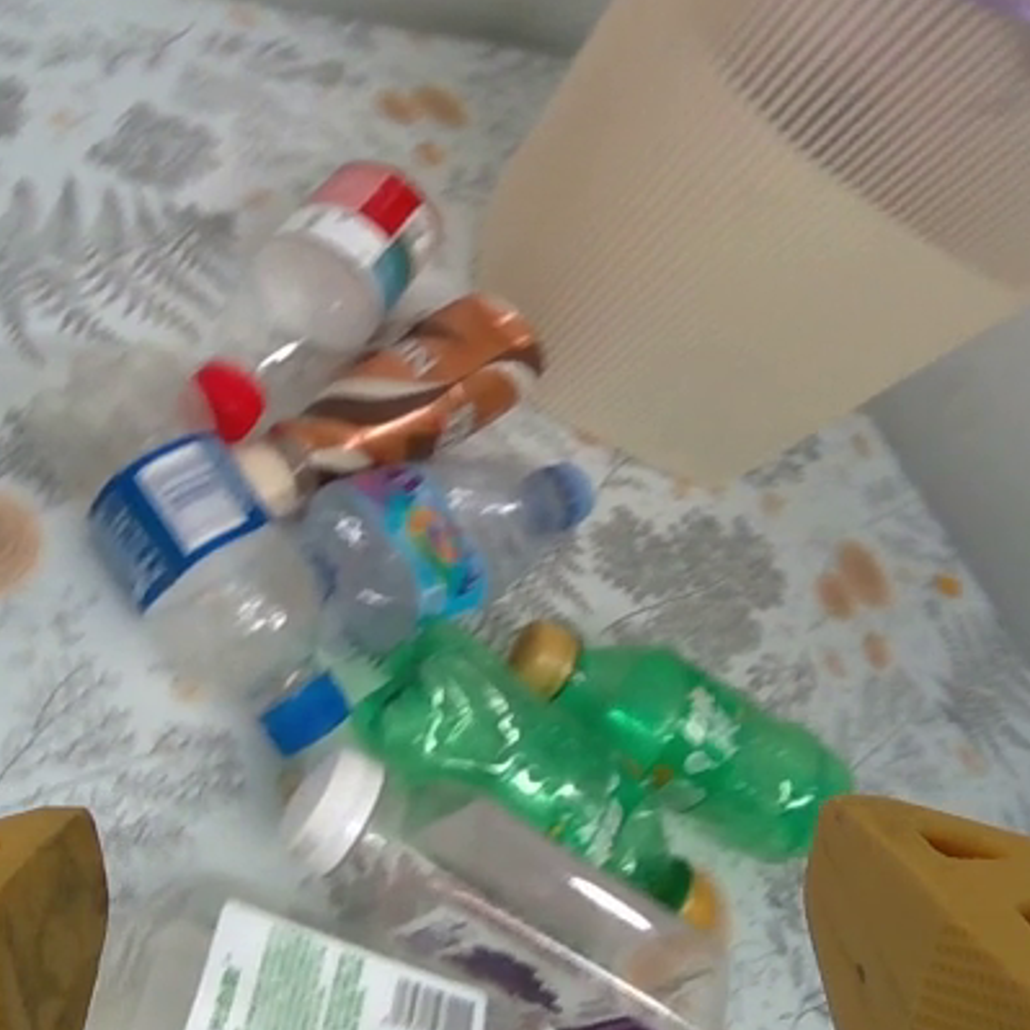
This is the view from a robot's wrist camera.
How far back from the lens is the blue label @ 179,502? Answer in cm. A rough figure will do. 34 cm.
Not the length, the width: how wide is the blue label @ 179,502? Answer in cm. A rough figure will do. 6 cm.
Estimate the real-world distance between the bottle @ 432,873 and the blue label @ 179,502. Answer in cm. A rough figure will do. 15 cm.
